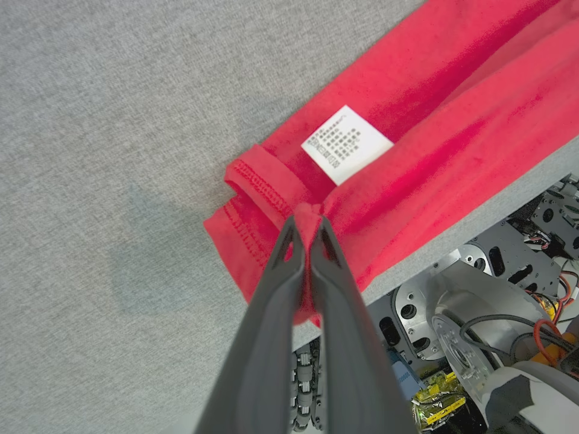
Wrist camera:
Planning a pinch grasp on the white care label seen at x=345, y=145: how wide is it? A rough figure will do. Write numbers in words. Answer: Twenty-nine millimetres.
